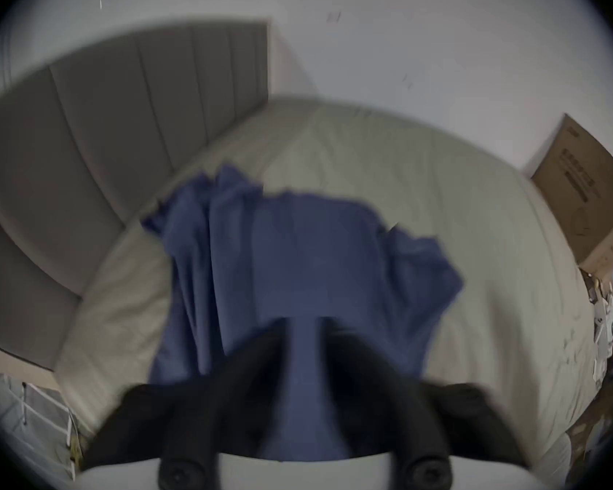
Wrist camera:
- So how far away from us is point x=456, y=139 in this picture? Roughly is fine.
- About 60 cm
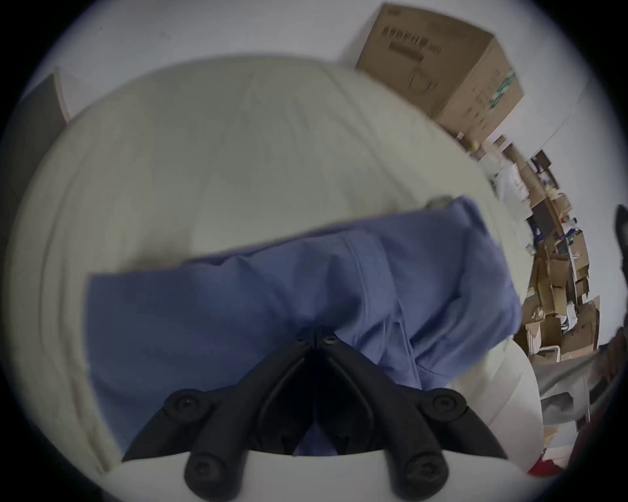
- So how far away from us is point x=465, y=184 in this picture? Roughly is fine.
- About 29 cm
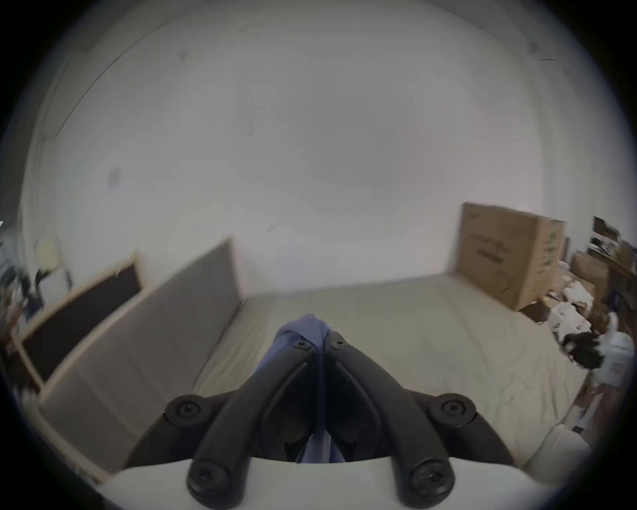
- So how far away from us is point x=440, y=328 in this picture? Roughly is fine.
- About 68 cm
